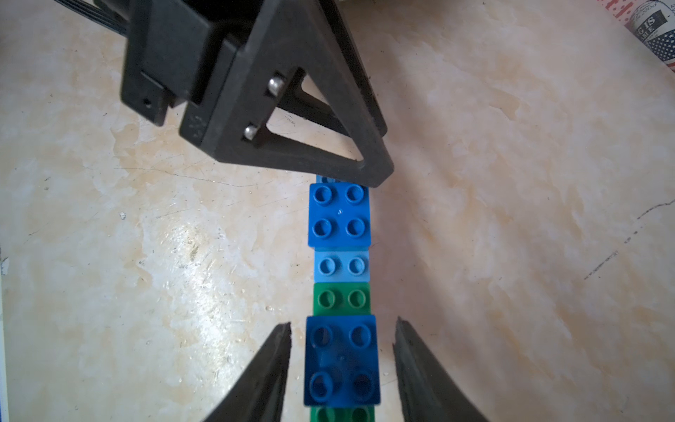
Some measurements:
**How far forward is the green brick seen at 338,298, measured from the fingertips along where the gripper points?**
2 centimetres

